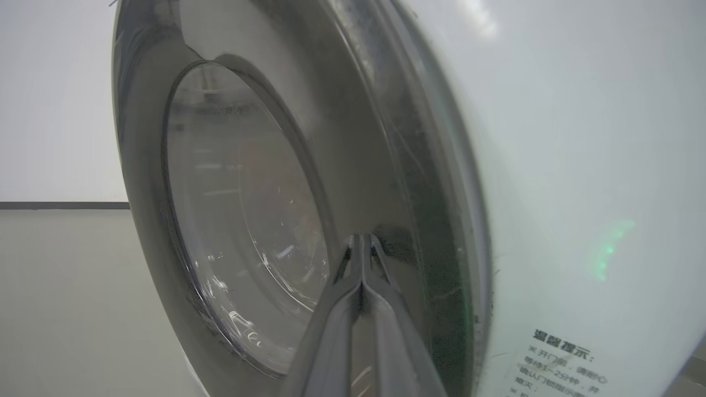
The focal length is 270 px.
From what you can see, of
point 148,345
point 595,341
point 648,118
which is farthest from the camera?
point 148,345

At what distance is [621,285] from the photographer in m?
0.089

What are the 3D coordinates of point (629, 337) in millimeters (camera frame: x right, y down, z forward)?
(99, 50, 90)

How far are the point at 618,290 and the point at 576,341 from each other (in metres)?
0.027

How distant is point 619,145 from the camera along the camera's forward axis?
0.270 ft

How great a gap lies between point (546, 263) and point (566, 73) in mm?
69

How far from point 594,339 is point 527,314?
0.023 metres

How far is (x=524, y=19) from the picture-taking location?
9.1 cm

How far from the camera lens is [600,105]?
0.083 m

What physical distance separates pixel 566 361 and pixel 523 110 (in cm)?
10.1

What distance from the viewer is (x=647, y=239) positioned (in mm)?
82

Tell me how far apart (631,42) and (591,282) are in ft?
0.263

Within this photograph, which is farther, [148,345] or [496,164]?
[148,345]

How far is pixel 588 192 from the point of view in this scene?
9.0cm

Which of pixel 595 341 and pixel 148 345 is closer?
pixel 595 341

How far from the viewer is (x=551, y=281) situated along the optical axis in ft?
0.338

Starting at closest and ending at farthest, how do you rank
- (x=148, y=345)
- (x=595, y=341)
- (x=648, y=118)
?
(x=648, y=118)
(x=595, y=341)
(x=148, y=345)

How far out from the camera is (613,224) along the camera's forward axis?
0.087m

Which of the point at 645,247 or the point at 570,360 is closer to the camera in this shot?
the point at 645,247

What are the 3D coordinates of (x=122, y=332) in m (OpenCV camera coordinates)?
(-0.613, 0.364, 0.703)

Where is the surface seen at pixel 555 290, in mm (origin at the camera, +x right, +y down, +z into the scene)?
(80, 36, 103)

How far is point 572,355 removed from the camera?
0.337 feet
